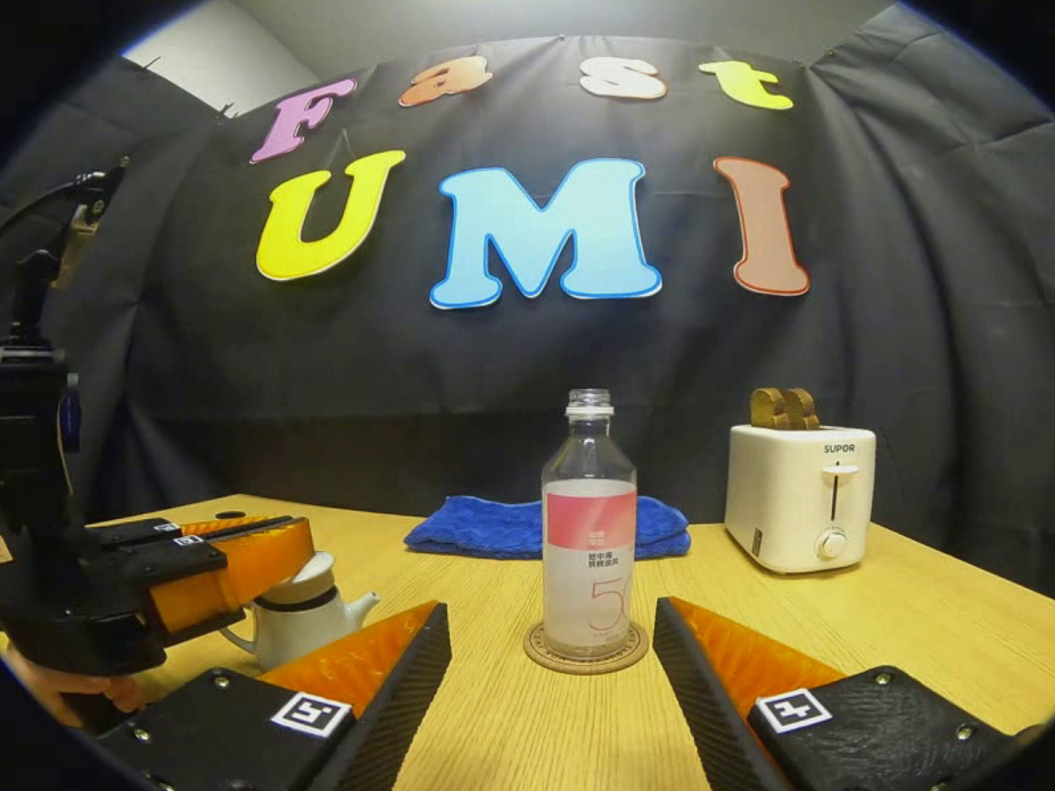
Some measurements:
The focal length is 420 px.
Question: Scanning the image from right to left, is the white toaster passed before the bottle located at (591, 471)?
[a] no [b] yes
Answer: [b]

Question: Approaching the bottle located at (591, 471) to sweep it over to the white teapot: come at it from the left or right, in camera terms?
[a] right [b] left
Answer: [a]

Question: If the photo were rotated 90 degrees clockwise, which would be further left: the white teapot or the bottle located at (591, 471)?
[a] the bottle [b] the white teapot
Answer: [b]

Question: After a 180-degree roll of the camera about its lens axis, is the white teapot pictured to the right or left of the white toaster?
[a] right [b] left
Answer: [a]

